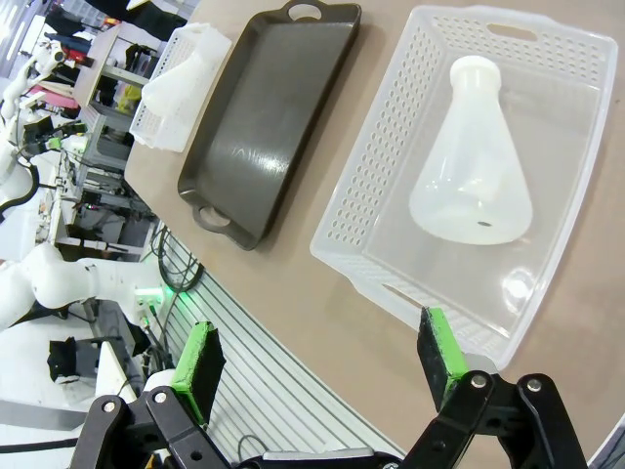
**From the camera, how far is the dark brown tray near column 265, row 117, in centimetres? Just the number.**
54.1

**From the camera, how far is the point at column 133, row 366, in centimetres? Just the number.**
103.9

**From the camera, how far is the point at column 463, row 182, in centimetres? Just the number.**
25.9

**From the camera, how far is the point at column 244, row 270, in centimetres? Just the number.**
53.2

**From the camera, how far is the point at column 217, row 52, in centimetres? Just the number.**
64.5

